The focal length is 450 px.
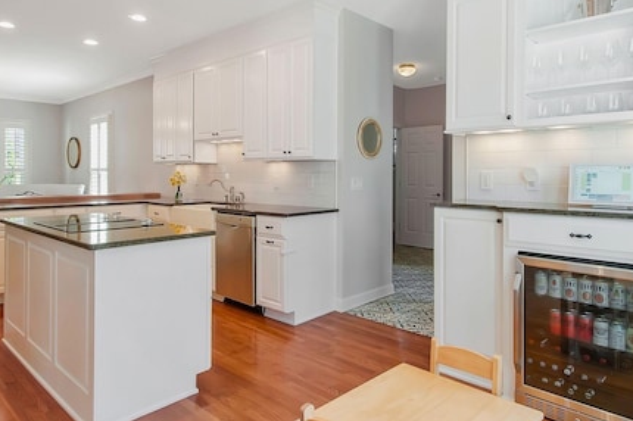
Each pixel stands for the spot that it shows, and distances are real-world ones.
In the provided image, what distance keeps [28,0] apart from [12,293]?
263 centimetres

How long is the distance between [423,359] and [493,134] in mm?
1625

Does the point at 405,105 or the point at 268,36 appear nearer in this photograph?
the point at 268,36

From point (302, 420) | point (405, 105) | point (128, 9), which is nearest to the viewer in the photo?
point (302, 420)

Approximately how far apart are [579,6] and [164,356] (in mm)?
3135

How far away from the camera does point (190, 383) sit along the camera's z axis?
8.95 ft

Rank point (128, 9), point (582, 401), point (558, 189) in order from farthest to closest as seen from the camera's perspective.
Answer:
point (128, 9)
point (558, 189)
point (582, 401)

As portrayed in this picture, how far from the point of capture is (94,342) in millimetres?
2279

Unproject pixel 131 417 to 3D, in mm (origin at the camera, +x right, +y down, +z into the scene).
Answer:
(-962, 1066, 2463)

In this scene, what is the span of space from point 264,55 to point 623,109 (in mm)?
3085

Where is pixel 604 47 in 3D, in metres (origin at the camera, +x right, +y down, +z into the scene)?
(1.71, -0.97, 2.62)

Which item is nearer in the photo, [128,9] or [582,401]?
[582,401]

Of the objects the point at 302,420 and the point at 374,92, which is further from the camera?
the point at 374,92

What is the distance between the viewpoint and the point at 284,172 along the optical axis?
15.7 ft

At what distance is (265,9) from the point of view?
4190 mm

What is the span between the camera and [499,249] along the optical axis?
104 inches

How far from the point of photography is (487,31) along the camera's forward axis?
2773 millimetres

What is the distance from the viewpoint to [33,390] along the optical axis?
109 inches

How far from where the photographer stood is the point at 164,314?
256cm

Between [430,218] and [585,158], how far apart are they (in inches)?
192

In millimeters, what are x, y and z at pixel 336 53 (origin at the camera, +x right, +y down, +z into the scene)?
(186, -1481, 4145)

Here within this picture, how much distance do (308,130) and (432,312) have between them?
1995mm

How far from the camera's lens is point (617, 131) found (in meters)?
2.61
